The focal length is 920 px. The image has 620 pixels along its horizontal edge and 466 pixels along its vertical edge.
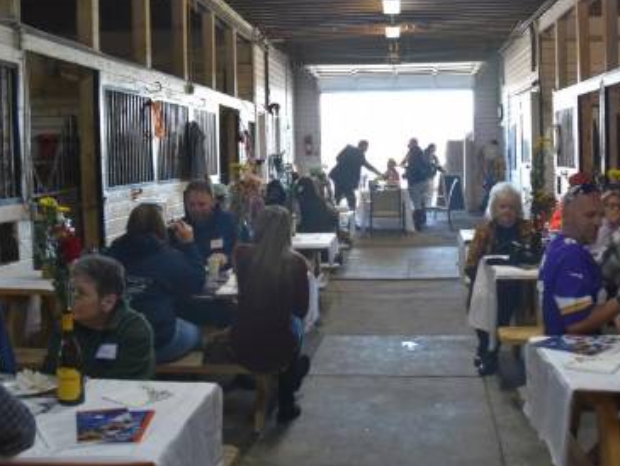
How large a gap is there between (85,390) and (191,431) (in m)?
0.51

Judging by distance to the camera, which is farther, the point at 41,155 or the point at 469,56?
the point at 469,56

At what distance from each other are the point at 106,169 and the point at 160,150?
6.29 feet

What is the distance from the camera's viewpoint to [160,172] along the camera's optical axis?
32.7 feet

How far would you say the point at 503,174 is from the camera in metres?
17.7

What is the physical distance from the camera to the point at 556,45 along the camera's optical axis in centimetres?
1338

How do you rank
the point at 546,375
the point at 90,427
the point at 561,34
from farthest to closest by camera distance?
1. the point at 561,34
2. the point at 546,375
3. the point at 90,427

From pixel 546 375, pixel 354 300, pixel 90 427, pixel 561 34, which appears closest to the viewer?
pixel 90 427

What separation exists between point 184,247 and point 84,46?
226 cm

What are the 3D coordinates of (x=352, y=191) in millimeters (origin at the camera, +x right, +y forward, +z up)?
(733, 15866, 718)

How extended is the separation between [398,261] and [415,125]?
569 inches

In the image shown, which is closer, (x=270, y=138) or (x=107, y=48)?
(x=107, y=48)

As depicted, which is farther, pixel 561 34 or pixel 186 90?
pixel 561 34

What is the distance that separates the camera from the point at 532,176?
851 centimetres

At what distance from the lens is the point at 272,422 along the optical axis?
5311 mm

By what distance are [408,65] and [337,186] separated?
7.70 meters

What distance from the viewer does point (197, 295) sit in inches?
232

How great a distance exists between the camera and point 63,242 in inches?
210

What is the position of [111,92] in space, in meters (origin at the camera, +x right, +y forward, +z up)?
(-1.77, 8.30, 1.25)

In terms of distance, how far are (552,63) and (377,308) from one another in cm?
731

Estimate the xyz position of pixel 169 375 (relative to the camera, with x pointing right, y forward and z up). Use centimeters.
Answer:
(-84, 559, -84)

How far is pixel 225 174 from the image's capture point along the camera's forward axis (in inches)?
538

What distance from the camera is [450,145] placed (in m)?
21.0
